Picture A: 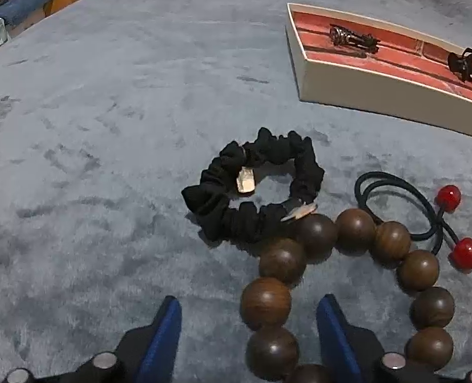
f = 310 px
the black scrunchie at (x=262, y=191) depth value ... 16.2 cm
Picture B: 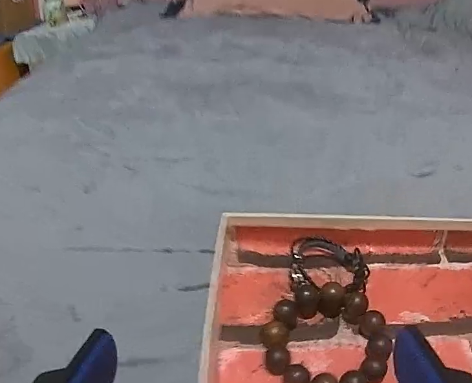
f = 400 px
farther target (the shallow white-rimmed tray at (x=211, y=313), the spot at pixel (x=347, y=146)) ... the spot at pixel (x=347, y=146)
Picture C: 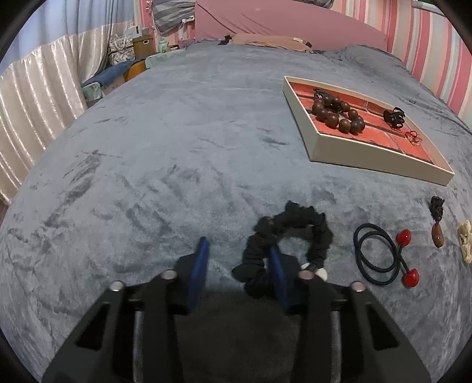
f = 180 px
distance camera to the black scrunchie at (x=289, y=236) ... 13.0 cm
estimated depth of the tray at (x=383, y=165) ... 16.7 cm
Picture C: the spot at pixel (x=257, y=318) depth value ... 9.3 cm
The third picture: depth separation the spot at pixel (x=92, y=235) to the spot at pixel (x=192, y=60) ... 45.3 cm
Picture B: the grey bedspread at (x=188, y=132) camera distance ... 55.9 cm
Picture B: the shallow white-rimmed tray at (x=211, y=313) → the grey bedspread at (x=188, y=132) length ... 34.5 cm
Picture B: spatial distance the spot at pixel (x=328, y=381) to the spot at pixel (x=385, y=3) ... 171.6 cm
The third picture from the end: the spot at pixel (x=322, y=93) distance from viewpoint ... 22.4 cm
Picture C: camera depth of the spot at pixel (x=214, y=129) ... 21.9 cm
